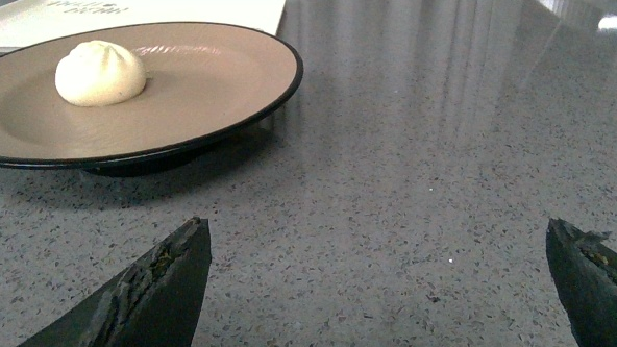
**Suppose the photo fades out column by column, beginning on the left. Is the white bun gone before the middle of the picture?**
Yes.

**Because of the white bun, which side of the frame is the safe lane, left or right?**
Right.

